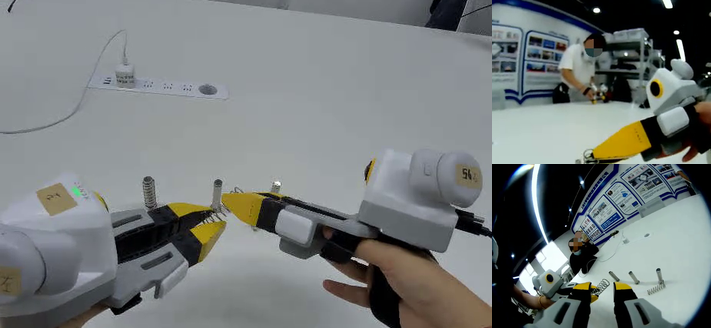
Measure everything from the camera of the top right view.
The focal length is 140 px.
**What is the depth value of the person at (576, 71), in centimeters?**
Approximately 153.1cm.

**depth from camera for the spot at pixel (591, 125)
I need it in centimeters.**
Close to 66.4cm.

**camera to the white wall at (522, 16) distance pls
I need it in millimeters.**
The white wall at (522, 16) sits about 2005mm away.

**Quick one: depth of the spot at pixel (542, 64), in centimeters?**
Somewhere near 240.5cm.

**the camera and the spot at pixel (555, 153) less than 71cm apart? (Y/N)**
Y.

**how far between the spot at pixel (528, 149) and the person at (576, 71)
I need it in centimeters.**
Close to 122.7cm.

